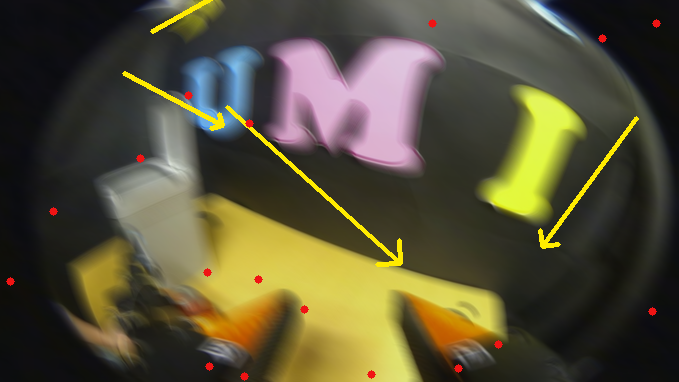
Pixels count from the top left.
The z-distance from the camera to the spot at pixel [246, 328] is 8.4 centimeters.
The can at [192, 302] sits 24.9 centimeters from the camera.
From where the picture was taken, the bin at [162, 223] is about 30.9 centimeters away.
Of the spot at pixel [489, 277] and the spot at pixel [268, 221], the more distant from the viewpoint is the spot at pixel [268, 221].
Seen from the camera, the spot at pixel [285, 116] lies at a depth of 47.2 centimeters.
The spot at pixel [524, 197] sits 31.8 centimeters from the camera.
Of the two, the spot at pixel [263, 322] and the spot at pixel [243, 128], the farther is the spot at pixel [243, 128].
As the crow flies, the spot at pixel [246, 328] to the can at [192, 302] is 28.1 centimeters.
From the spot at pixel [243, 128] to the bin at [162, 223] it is 36.3 centimeters.
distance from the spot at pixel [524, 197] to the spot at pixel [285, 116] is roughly 55.8 centimeters
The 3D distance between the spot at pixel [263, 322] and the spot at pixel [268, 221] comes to 63.1 centimeters.
